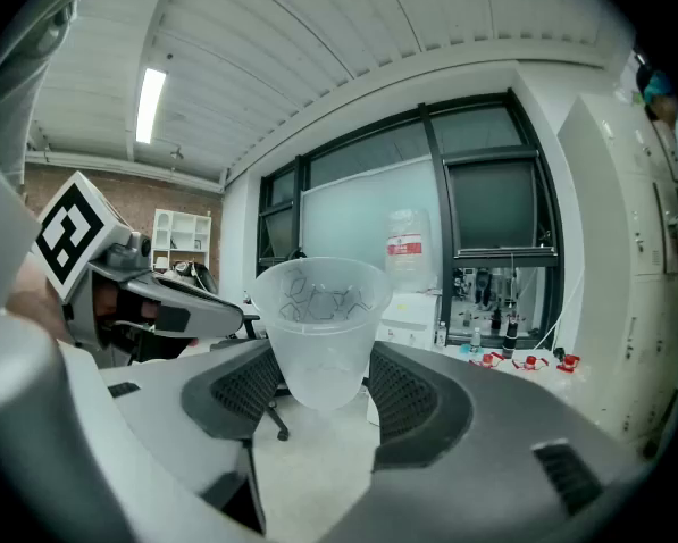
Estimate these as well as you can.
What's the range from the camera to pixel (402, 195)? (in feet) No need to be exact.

5 ft, roughly.

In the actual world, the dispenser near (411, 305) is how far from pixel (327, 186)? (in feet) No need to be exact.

~6 ft

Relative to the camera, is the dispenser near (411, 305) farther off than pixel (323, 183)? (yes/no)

no

